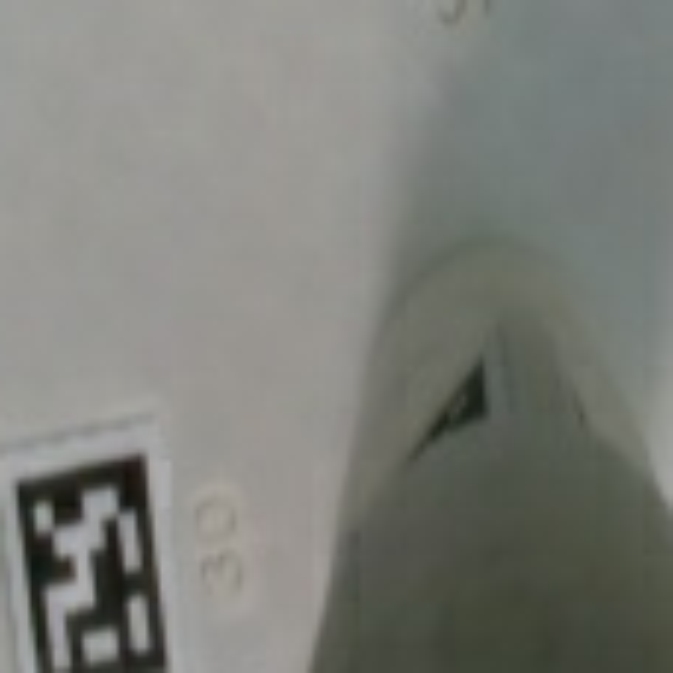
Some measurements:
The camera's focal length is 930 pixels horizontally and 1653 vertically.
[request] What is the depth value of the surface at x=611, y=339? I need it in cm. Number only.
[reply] 13.8
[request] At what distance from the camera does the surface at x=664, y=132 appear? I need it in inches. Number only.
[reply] 5.2
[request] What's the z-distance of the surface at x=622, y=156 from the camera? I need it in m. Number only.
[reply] 0.134
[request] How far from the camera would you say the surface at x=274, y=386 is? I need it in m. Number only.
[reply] 0.147
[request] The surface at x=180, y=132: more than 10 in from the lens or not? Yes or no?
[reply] No.
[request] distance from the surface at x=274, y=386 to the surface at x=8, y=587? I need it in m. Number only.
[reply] 0.047
